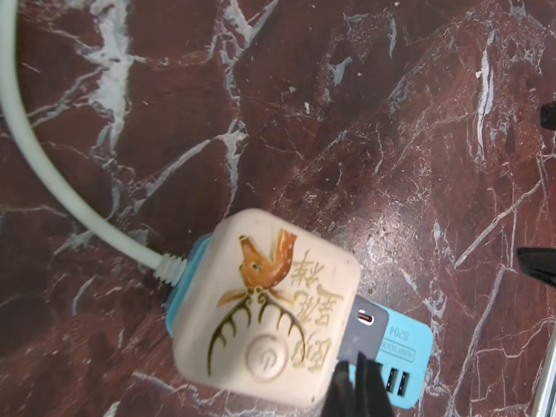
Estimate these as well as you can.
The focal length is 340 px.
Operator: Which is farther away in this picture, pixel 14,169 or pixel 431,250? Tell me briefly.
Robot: Farther: pixel 431,250
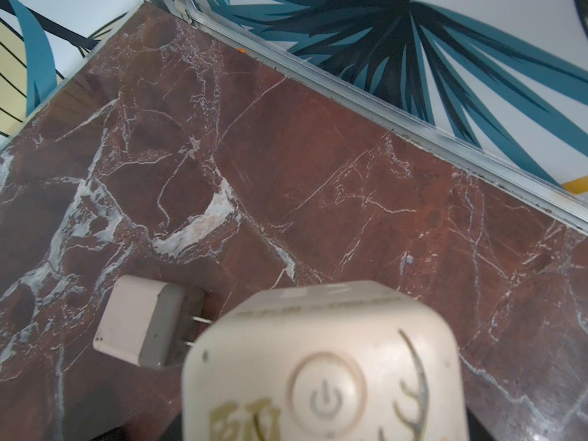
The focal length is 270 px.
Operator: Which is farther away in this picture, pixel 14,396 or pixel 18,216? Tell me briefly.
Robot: Farther: pixel 18,216
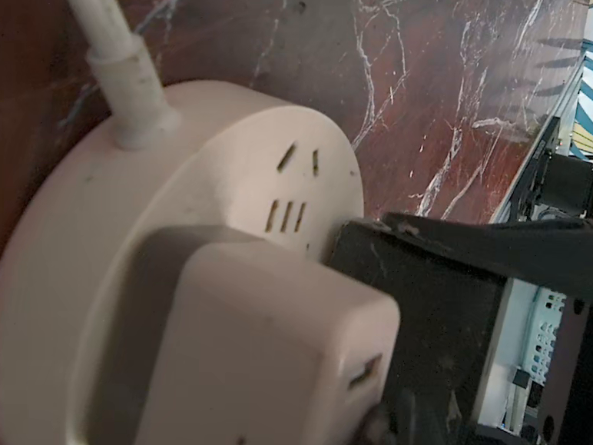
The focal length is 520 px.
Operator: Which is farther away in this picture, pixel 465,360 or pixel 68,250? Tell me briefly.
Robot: Farther: pixel 465,360
